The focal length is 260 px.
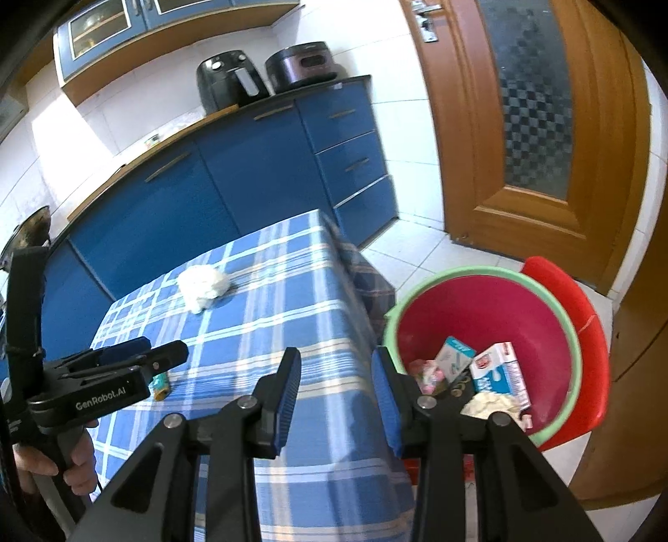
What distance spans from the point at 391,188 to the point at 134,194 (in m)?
1.11

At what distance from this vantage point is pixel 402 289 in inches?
38.68

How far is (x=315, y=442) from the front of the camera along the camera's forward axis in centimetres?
16.0

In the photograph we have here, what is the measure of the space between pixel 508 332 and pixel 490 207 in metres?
0.71

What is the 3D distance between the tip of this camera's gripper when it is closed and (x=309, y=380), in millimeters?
81

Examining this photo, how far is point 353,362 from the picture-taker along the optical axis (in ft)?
0.66

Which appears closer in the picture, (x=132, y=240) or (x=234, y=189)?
(x=132, y=240)

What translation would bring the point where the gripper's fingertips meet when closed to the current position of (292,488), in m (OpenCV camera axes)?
(-0.030, 0.102, 0.008)

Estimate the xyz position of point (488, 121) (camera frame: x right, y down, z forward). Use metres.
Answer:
(0.506, -0.551, 0.592)

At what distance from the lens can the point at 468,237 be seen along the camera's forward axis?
38.67 inches

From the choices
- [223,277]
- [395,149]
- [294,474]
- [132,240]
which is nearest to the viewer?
[294,474]

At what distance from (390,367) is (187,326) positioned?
11.44 inches

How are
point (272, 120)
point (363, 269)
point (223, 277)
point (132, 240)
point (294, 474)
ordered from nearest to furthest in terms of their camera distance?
point (294, 474) → point (223, 277) → point (363, 269) → point (132, 240) → point (272, 120)

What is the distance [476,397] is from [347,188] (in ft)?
3.14

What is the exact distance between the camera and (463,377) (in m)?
0.34

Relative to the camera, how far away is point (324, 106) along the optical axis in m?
0.79

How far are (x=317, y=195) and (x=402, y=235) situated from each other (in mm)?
500

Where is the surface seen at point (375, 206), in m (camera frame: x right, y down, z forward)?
(0.197, -0.395, 1.169)

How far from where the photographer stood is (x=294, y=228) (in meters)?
0.38

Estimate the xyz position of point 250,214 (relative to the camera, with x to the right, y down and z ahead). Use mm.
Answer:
(-276, -245, 787)

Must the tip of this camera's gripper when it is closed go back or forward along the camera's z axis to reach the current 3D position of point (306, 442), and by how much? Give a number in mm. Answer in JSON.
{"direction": "forward", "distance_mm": 32}

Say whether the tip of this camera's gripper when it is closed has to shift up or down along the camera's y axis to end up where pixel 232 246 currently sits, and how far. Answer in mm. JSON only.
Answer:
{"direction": "up", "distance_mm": 110}

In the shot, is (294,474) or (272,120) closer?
(294,474)

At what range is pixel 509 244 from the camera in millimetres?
849

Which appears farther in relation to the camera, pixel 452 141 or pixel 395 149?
pixel 395 149

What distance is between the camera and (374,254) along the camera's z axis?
3.844ft

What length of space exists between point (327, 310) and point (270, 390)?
0.536 feet
